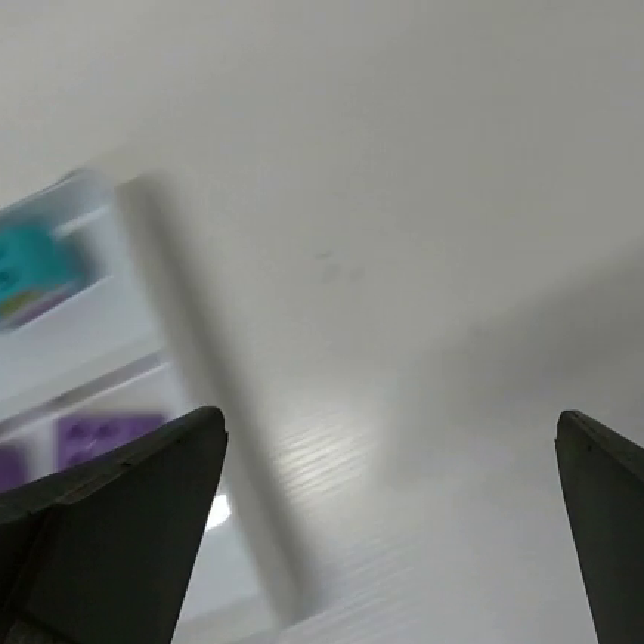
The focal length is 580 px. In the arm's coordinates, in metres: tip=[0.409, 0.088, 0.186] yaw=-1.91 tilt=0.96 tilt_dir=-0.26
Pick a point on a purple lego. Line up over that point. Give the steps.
Purple lego: pixel (87, 436)
Going straight down, the gripper lands at: (435, 413)
Error right in the picture: about -0.183 m
Error up in the picture: about -0.015 m
Picture right, in the arm's axes = (cos(yaw), sin(yaw)) = (cos(-1.91), sin(-1.91)) = (-0.333, -0.943)
Picture up, in the arm's axes = (-sin(yaw), cos(yaw)) = (0.943, -0.333)
Move = error right * picture right + error up * picture up = -0.183 * (-0.333, -0.943) + (-0.015) * (0.943, -0.333) = (0.047, 0.178) m
Goal = tip + move = (0.409, 0.088) + (0.047, 0.178) = (0.456, 0.266) m
Length of the move = sqrt(0.047^2 + 0.178^2) = 0.184 m
Lined up before the move (within 0.02 m)? 0.184 >= 0.02, so no
